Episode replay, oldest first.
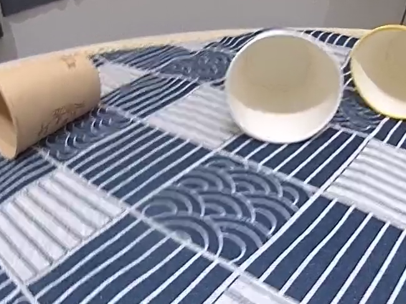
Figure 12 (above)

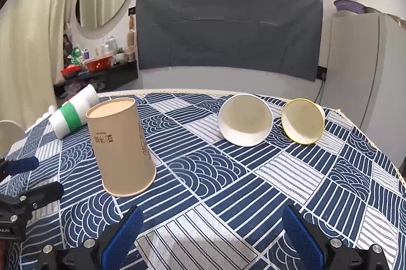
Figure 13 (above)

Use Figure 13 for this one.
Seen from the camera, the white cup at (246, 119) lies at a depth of 9.6 in.
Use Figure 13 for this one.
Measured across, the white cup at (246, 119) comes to 3.0 in.
